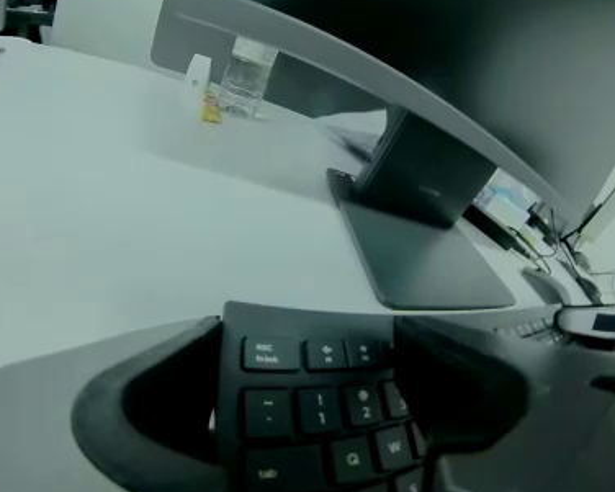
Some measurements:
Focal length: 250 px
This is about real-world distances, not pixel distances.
Going straight from the spot at 530,247 to the spot at 388,411 covers sixty-four centimetres.
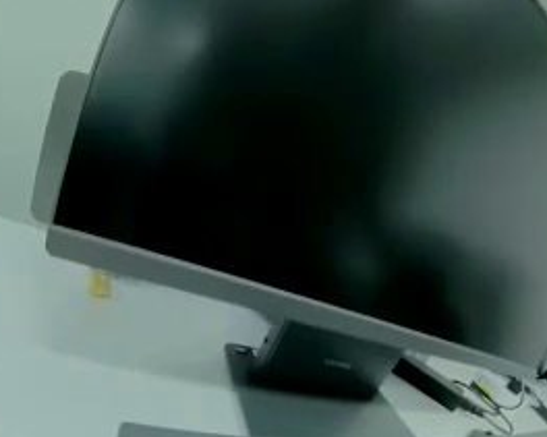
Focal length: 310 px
Going straight from the spot at 487,355 to the spot at 71,392 covers thirty-nine centimetres.
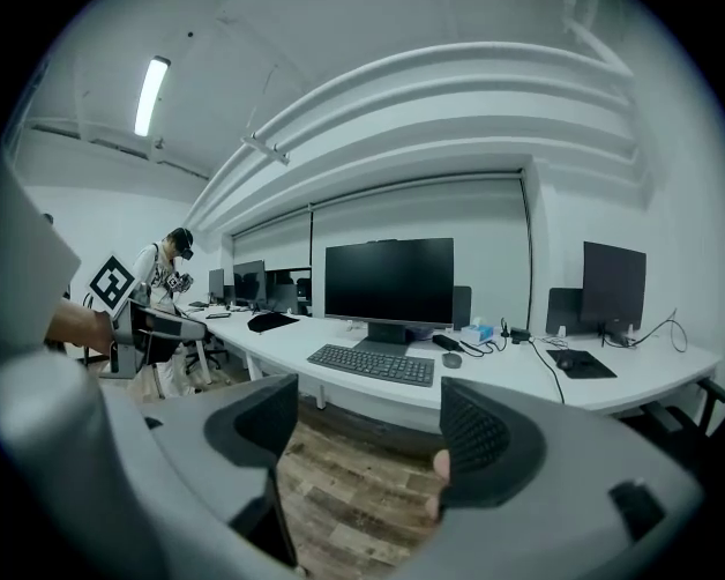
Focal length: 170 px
Going straight from the spot at 301,283 to the spot at 380,409 covers one hundred thirty-six centimetres.
